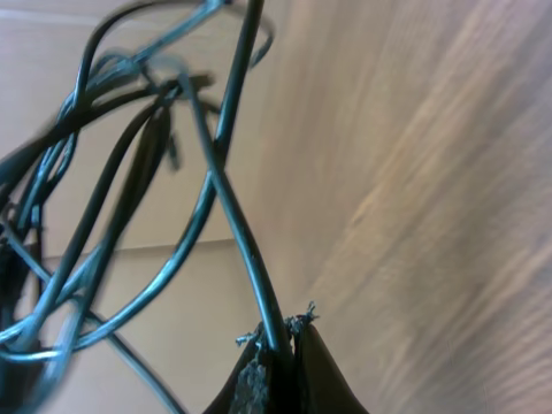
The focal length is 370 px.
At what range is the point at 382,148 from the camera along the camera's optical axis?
1.369ft

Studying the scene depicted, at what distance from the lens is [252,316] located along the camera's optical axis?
3.685ft

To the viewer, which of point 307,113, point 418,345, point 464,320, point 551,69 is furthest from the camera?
point 307,113

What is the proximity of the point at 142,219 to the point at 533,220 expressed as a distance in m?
0.92

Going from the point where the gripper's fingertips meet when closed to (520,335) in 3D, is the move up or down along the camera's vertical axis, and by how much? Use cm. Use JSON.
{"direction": "down", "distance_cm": 6.4}

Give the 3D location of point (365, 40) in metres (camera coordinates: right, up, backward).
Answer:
(0.104, 0.194, -0.428)

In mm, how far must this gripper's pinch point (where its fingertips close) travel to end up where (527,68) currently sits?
263

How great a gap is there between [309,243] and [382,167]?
253 mm

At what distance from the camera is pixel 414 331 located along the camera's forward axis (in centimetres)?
39.4

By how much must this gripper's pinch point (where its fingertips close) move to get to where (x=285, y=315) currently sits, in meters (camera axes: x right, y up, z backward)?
(0.017, -0.199, -0.708)

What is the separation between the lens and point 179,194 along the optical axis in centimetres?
96.1

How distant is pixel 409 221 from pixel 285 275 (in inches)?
16.93

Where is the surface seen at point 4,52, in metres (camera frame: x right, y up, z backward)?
(-0.424, 0.242, -0.601)

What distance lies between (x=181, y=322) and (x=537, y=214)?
0.98 metres

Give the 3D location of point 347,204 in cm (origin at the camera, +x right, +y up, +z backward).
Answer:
(9.8, 0.4, -50.5)

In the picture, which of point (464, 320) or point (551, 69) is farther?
point (464, 320)

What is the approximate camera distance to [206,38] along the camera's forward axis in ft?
2.12

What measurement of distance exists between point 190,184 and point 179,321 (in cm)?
40.4

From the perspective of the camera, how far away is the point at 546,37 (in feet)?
0.77

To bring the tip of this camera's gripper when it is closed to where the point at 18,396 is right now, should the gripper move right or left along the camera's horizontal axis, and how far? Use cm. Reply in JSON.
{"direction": "left", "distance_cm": 14.6}

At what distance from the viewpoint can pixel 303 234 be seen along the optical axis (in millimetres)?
665

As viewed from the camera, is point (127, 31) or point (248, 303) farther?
point (248, 303)

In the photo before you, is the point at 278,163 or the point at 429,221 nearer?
the point at 429,221

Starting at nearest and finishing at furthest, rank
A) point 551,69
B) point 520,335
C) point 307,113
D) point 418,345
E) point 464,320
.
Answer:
point 551,69 < point 520,335 < point 464,320 < point 418,345 < point 307,113

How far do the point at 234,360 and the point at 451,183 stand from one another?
0.88m

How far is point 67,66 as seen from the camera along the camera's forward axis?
0.64m

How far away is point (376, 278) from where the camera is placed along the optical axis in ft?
1.49
